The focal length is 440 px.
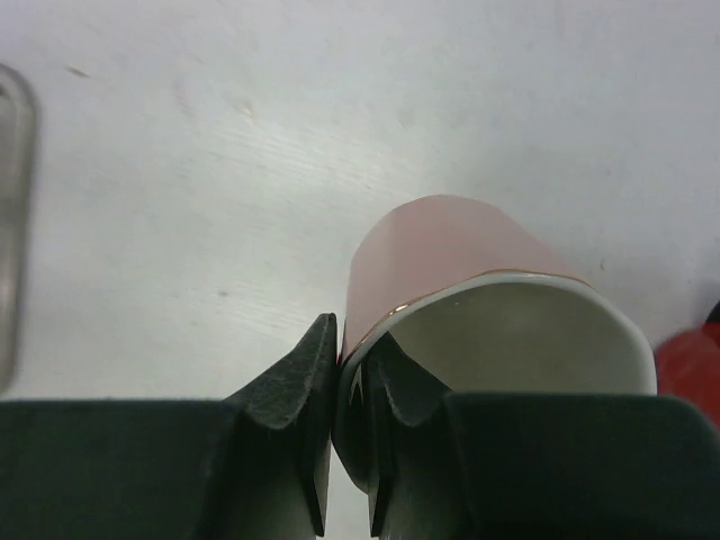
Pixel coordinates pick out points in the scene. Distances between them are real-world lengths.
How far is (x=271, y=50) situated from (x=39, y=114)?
17.4cm

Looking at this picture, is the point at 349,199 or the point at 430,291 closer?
the point at 430,291

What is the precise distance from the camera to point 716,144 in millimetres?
268

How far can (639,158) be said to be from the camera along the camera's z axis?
274mm

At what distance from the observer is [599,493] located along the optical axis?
30 mm

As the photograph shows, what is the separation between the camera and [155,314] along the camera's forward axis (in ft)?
1.055

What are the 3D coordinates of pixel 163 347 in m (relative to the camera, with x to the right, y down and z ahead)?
(-0.143, 0.058, 0.324)

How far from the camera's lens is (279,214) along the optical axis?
30.2cm

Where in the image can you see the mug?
(450,264)

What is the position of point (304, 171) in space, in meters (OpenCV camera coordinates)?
(-0.036, -0.065, 0.297)

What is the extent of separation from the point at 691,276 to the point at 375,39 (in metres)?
0.252

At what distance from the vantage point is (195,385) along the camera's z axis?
32.6 cm

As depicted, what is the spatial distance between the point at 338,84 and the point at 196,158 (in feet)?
0.356

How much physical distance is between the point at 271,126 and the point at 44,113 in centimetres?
16.6

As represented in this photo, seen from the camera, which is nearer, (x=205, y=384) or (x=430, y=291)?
(x=430, y=291)

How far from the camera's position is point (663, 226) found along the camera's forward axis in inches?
10.93

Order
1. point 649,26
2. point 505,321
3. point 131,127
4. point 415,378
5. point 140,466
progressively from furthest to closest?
1. point 131,127
2. point 649,26
3. point 505,321
4. point 415,378
5. point 140,466

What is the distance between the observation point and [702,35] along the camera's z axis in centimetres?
26.2
